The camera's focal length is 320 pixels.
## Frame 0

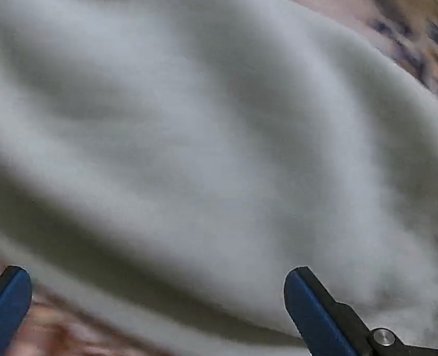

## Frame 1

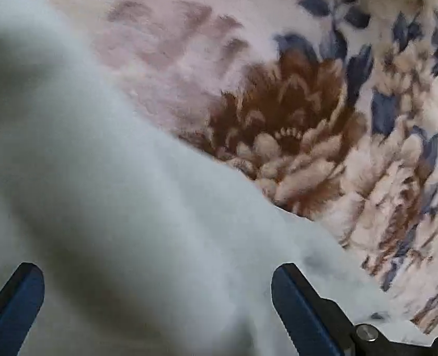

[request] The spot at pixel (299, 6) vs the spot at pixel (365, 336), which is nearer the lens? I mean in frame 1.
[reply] the spot at pixel (365, 336)
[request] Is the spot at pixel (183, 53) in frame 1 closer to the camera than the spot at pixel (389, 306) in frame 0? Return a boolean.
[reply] true
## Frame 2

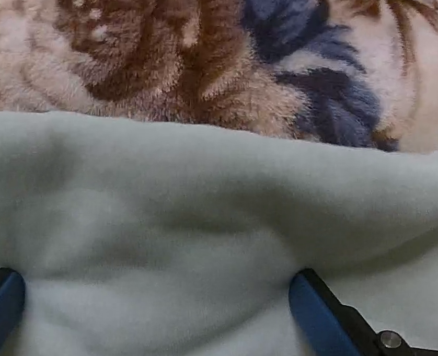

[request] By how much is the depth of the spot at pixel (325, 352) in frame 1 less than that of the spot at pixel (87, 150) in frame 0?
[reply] 10.9cm
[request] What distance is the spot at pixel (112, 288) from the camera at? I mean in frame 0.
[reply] 19.6cm
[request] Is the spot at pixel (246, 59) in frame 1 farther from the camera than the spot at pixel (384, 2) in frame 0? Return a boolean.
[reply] false
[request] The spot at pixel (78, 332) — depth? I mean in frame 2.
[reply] 9.0cm
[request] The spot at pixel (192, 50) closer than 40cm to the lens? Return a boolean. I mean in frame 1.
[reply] true
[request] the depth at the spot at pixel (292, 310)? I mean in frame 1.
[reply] 10.3cm
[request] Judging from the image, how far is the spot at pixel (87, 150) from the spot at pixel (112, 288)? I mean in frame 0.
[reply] 9.4cm
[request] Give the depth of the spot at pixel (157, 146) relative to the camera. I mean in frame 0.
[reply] 19.5cm
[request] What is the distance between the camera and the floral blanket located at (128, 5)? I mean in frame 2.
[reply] 10.7cm
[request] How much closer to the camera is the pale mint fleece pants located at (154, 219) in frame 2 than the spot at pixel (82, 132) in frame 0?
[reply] 9.2cm
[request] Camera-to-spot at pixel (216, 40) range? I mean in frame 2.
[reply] 11.1cm
